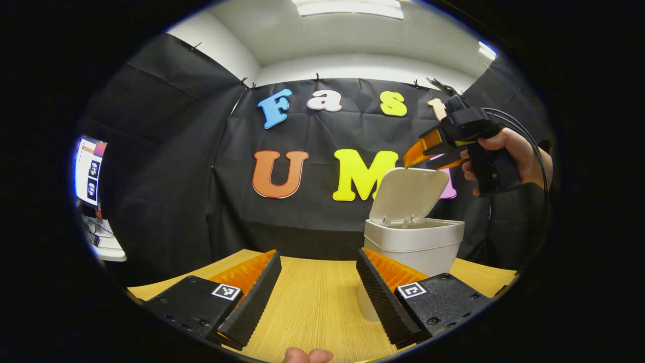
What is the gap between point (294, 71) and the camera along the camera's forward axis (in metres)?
1.132

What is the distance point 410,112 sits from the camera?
0.810 metres

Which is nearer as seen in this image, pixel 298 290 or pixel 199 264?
pixel 298 290

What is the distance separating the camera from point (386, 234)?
8.99 inches

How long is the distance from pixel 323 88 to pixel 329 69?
1.398 ft

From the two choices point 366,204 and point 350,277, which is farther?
point 366,204

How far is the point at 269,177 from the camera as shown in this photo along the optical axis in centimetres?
79.9

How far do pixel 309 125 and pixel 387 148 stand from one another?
0.459 meters

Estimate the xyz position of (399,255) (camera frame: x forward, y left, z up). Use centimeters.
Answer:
(20.7, -12.2, -12.3)

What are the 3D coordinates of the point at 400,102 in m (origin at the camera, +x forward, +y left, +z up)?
(0.823, -0.524, 0.616)

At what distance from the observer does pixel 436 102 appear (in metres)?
0.784

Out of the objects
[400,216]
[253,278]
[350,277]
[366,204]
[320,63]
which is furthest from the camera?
[320,63]

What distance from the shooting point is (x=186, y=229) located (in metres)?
0.565

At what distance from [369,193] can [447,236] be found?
559 millimetres

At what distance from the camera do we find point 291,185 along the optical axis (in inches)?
30.96

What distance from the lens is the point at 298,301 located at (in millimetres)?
315

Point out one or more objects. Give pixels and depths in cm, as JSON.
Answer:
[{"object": "table", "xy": [312, 302], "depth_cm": 31.9}, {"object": "bin", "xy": [413, 247], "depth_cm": 20.3}]

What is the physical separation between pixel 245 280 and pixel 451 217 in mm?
963
